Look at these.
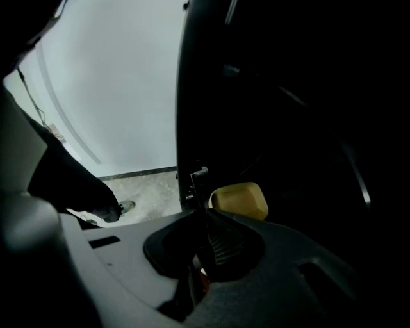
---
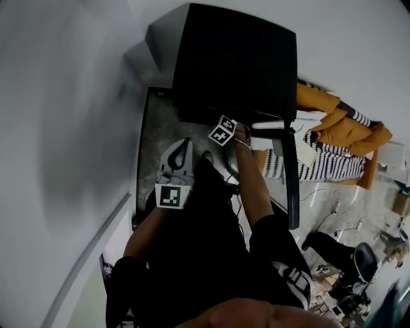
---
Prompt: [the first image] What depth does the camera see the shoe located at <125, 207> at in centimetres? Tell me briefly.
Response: It's 62.8 cm away.

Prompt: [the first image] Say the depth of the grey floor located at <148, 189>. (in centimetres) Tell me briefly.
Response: About 80.7 cm from the camera.

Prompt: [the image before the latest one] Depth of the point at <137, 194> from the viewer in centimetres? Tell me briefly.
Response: Its depth is about 75.5 cm.

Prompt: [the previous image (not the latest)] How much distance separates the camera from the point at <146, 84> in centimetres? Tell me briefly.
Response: Approximately 29.6 cm.

